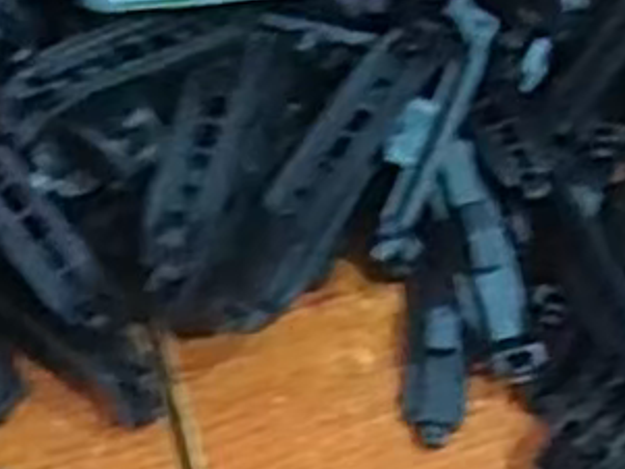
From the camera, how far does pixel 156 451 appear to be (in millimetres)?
379

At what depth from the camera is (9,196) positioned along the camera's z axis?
0.370 metres

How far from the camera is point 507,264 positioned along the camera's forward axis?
392 mm

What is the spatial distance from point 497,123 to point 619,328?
0.070 m

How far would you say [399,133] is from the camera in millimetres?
379

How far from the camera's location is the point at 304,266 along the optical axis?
37.6 cm

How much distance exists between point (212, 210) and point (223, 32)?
2.03 inches

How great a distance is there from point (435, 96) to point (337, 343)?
0.076 m

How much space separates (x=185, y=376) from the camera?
15.33 inches

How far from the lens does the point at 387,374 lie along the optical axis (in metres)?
0.388

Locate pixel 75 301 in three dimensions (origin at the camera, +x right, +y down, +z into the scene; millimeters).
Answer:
(-66, 19, 372)

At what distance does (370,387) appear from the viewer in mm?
387

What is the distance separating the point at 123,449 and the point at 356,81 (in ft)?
0.400

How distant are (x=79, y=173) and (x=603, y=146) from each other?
0.507 feet

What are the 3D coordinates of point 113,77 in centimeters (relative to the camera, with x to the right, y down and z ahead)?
(-5.1, -4.0, 34.5)

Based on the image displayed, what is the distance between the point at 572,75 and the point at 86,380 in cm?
16.7

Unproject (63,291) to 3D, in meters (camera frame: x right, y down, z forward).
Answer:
(-0.069, 0.016, 0.372)

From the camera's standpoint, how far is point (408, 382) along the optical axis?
0.384m
